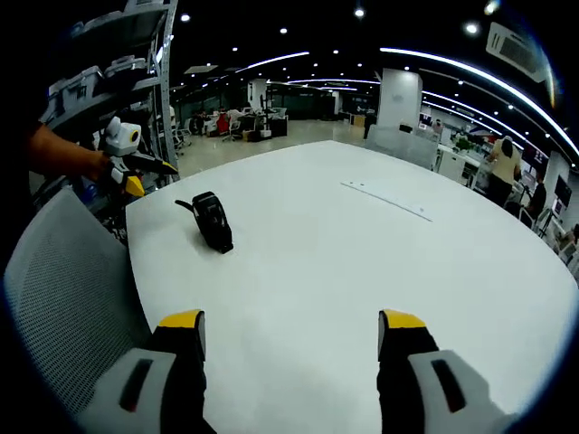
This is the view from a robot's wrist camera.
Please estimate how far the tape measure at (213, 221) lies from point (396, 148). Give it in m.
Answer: about 1.123 m
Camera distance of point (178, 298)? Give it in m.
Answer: about 0.232 m
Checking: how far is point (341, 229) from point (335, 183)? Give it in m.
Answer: about 0.230 m
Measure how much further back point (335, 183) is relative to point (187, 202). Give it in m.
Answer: about 0.092 m
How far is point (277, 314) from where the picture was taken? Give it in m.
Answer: about 0.226 m
